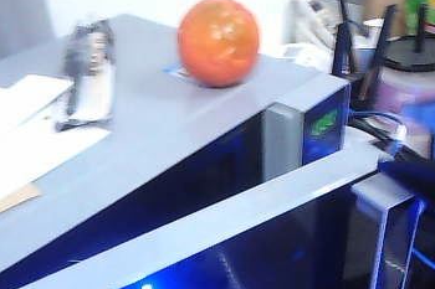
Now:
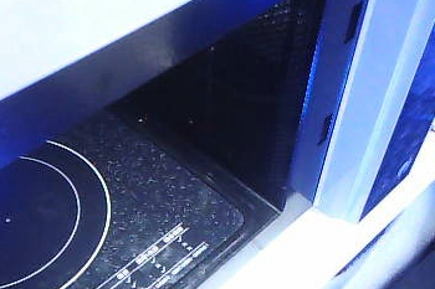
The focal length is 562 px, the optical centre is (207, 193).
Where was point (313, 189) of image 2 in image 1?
hidden
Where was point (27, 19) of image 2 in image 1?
[82, 192]
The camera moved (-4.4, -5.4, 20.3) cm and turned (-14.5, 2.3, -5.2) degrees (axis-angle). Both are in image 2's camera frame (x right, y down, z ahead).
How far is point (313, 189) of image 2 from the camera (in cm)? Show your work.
Same point in image 1: hidden, so can't triangulate
Depth by eye ≈ 41.7 cm
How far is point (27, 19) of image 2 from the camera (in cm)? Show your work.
Same point in image 1: (82, 192)
Lens distortion: small
Without the rotation = (82, 192) rotated by (14.5, -2.3, 5.2) degrees = (60, 33)
Shift in x = 60 - 27 = 33 px
Pixels from centre = 60 - 207 = -147 px
Depth = (focal length * move right - pixels from centre * move ahead) / shift = (562 * (-4.4) - (-147) * 20.3) / 33 = (-2472.8 - (-2984.1)) / 33 = 511.3 / 33 = 15.5 cm
